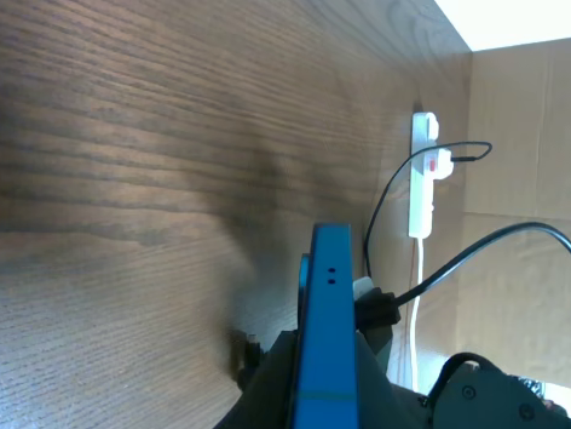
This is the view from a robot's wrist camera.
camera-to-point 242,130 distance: 31.2 cm
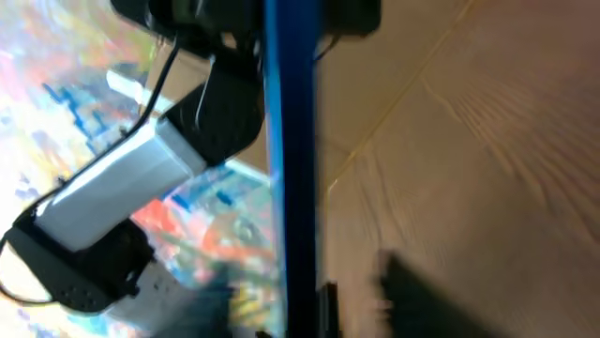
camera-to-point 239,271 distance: 118.6 cm
